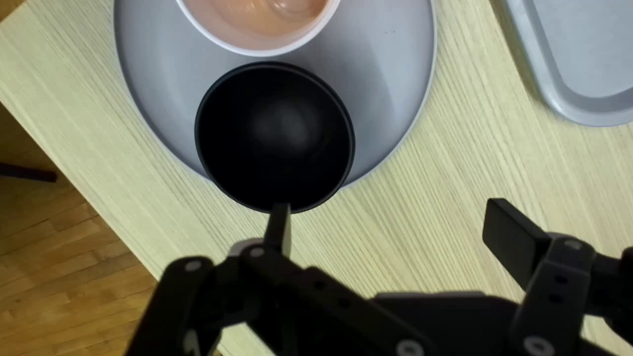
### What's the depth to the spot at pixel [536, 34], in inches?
10.6in.

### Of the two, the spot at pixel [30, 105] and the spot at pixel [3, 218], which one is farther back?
The spot at pixel [3, 218].

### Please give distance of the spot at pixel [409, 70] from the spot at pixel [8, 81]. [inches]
14.9in.

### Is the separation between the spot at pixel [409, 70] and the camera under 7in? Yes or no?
No.

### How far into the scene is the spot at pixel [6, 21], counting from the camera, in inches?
12.9in.

